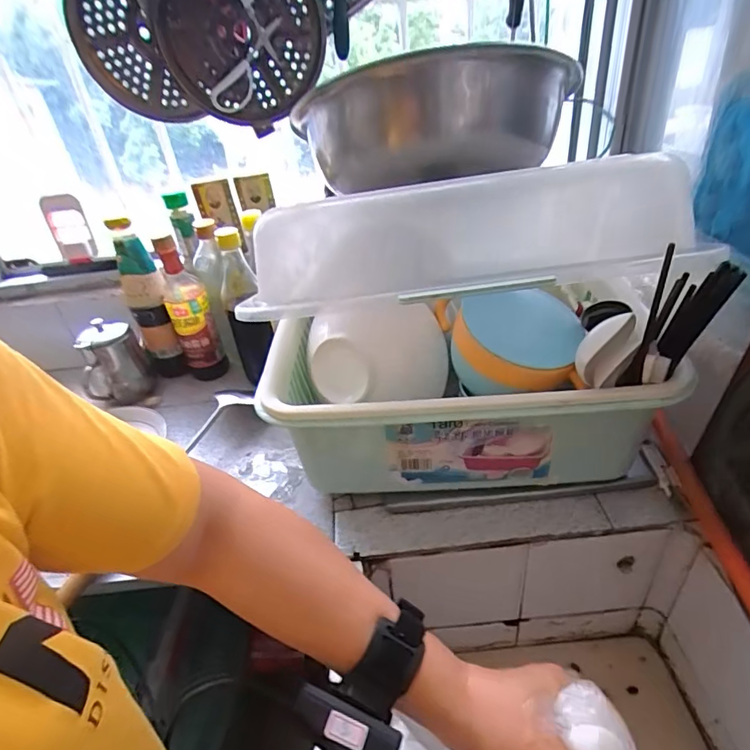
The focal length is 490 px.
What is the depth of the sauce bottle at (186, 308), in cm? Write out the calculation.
Edge pixels: (162, 237), (215, 379)
True size ~ 23.6 cm
Size in pixels = sqrt((215 - 162)**2 + (379 - 237)**2) = 152 px
Distance from the camera = focal length * true size / size in pixels = 490 * 23.6 / 152 = 76.1 cm
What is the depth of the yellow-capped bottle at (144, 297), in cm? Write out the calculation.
Edge pixels: (123, 217), (168, 377)
True size ~ 25.8 cm
Size in pixels = sqrt((168 - 123)**2 + (377 - 217)**2) = 166 px
Distance from the camera = focal length * true size / size in pixels = 490 * 25.8 / 166 = 76.2 cm
